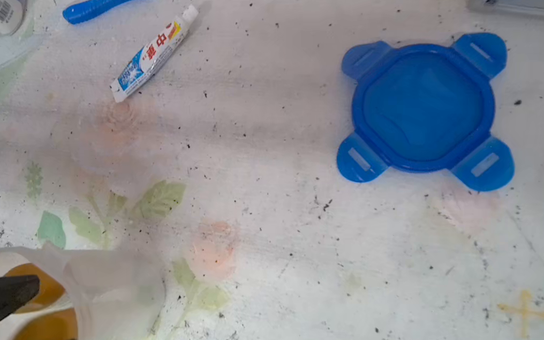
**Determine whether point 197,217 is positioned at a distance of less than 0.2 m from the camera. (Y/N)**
N

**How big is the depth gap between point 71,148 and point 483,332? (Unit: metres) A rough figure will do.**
0.06 m

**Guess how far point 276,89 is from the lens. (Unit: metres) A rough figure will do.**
0.31 m

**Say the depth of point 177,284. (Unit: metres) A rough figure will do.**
0.29 m

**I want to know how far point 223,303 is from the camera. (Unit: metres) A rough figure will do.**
0.28 m

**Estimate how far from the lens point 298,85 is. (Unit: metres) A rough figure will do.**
0.31 m

